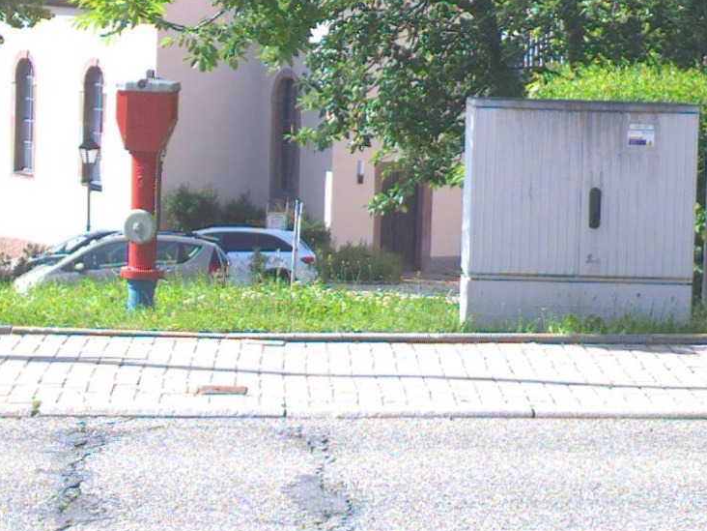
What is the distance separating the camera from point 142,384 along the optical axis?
14109 millimetres

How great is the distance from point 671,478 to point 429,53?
16.6m

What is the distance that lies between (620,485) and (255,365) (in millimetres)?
3480

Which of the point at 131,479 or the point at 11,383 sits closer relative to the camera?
the point at 131,479

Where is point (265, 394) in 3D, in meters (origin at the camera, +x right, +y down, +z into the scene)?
(-0.37, 0.54, 13.95)

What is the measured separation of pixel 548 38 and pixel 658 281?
1186cm

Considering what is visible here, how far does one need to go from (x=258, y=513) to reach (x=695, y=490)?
1.68 metres

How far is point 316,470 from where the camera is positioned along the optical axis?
11.9 meters

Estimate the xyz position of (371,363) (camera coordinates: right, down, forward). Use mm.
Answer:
(83, 440, 15115)

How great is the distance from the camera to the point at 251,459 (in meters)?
12.2

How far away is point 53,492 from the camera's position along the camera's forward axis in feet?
37.2

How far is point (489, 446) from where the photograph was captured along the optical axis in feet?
41.8

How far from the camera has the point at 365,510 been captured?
1094 cm

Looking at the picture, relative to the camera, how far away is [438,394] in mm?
13999

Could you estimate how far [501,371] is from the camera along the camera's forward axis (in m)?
14.7

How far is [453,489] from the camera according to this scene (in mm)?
11494

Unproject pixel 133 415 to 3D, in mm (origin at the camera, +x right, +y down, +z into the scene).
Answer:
(-883, 599, 13352)

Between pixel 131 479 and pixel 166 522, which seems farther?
pixel 131 479

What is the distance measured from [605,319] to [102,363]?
2.66 metres

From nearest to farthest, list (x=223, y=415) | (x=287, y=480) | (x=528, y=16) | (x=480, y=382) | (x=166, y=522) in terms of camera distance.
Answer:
(x=166, y=522) < (x=287, y=480) < (x=223, y=415) < (x=480, y=382) < (x=528, y=16)

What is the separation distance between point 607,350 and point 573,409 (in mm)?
2004

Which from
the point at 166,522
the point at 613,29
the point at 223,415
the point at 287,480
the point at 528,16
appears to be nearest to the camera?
the point at 166,522
